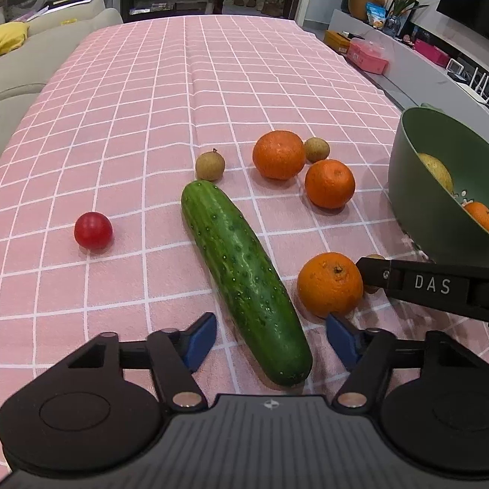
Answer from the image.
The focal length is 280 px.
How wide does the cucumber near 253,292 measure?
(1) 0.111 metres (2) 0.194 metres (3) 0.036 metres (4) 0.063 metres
(3) 0.036 metres
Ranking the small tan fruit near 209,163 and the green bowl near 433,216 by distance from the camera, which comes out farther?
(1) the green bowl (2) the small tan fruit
(2) the small tan fruit
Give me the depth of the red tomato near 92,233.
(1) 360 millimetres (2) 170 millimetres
(2) 170 millimetres
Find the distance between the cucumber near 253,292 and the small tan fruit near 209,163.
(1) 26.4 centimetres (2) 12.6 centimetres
(2) 12.6 centimetres
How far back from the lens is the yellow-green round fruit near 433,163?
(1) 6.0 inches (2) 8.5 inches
(2) 8.5 inches
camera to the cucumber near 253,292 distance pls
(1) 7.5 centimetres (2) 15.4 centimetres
(2) 15.4 centimetres
